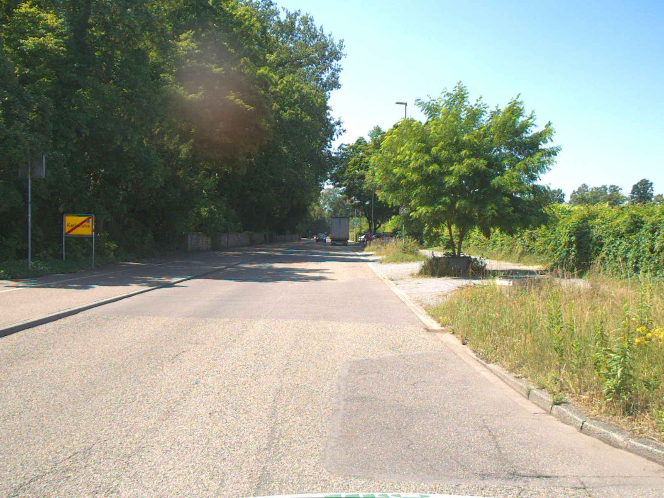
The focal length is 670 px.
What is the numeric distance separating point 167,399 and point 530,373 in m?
3.69

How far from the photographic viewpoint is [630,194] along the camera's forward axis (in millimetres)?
21679

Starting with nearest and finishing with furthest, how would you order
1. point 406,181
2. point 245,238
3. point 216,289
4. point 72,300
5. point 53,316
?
point 53,316, point 72,300, point 216,289, point 406,181, point 245,238

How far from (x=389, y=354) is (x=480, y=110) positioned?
17.8 m

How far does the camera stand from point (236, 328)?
10589mm

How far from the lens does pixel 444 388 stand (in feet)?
21.9

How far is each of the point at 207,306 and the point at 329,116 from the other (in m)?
65.0

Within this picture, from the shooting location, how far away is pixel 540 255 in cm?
2963

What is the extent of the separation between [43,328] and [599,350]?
25.9 ft

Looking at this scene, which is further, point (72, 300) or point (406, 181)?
point (406, 181)

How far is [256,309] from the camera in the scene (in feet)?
43.1

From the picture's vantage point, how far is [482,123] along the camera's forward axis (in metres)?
24.7

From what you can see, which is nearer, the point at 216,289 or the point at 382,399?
the point at 382,399

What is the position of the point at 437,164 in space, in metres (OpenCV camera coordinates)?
(3.63, -2.75, 22.94)

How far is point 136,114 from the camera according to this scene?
25.9 metres

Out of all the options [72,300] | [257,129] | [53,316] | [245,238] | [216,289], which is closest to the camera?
[53,316]

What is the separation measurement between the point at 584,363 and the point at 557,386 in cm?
33

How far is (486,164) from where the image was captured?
2323 cm

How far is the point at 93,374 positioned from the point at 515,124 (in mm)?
19106

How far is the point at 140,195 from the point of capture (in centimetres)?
2684

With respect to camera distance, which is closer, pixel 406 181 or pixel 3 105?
pixel 3 105

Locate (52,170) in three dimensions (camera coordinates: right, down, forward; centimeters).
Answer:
(-832, -223, 2009)

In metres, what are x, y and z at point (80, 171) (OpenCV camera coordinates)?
(-8.65, -2.54, 23.19)
